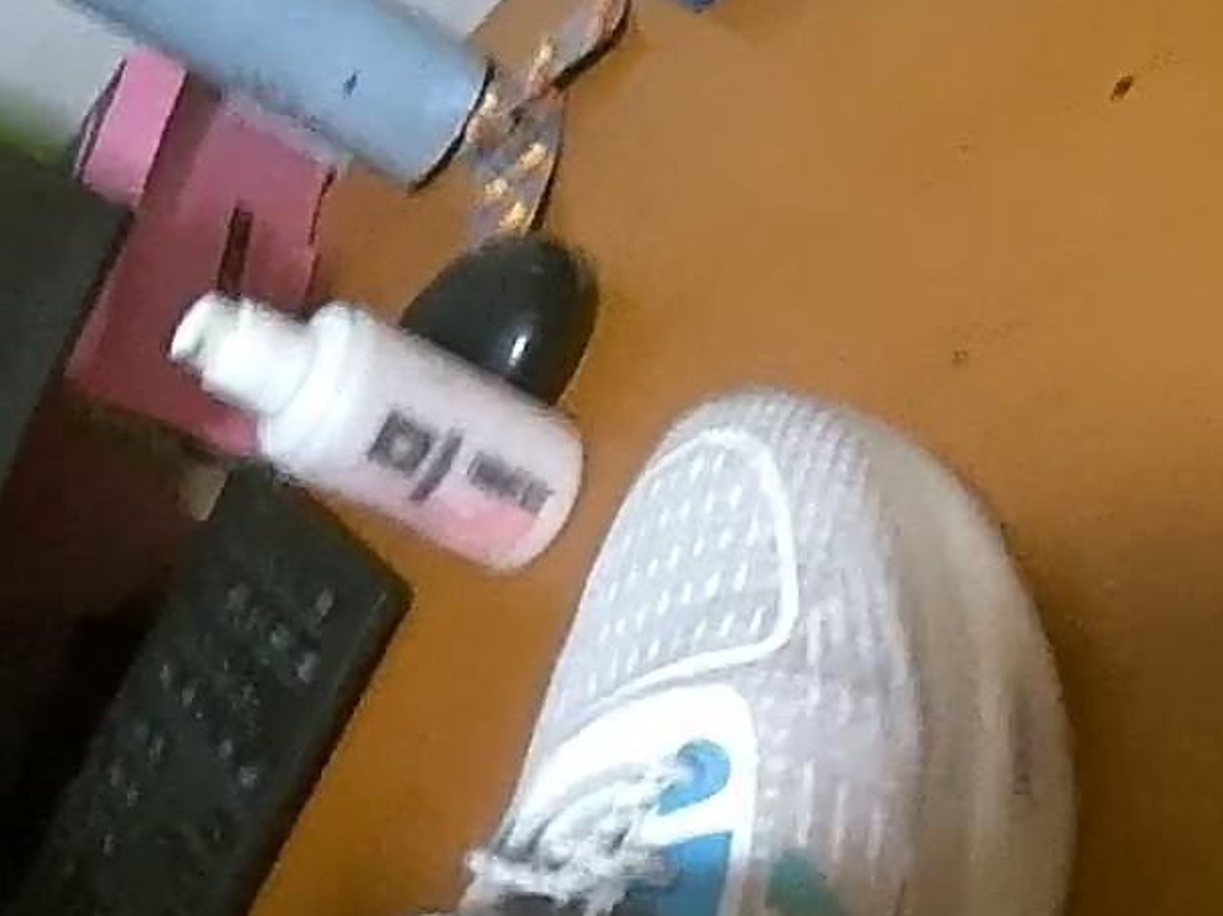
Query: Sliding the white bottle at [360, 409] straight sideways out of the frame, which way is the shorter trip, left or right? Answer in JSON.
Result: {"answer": "left"}
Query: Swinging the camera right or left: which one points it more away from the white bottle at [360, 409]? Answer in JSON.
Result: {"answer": "right"}
